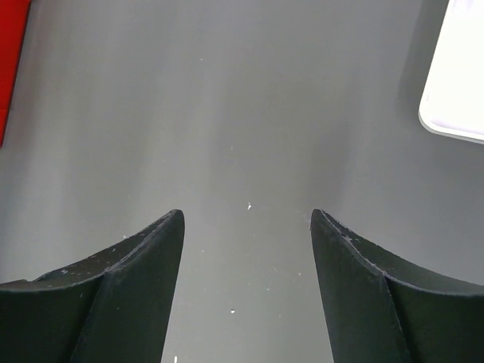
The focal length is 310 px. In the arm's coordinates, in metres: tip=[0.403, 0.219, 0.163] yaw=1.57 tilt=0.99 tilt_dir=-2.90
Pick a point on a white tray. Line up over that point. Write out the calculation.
White tray: at (465, 104)
Going straight down, the gripper lands at: (303, 207)
Gap right in the picture: about 0.122 m
Gap up in the picture: about 0.076 m
Picture right, in the arm's axes = (cos(yaw), sin(yaw)) = (cos(1.57), sin(1.57)) = (0.001, 1.000)
Picture up, in the arm's axes = (-sin(yaw), cos(yaw)) = (-1.000, 0.001)
Move = gap right * picture right + gap up * picture up = 0.122 * (0.001, 1.000) + 0.076 * (-1.000, 0.001) = (-0.076, 0.122) m
Goal = tip + move = (0.403, 0.219) + (-0.076, 0.122) = (0.327, 0.341) m
Distance to move = sqrt((-0.076)^2 + 0.122^2) = 0.144 m
Lined up to begin with (within 0.02 m)? 0.144 >= 0.02, so no
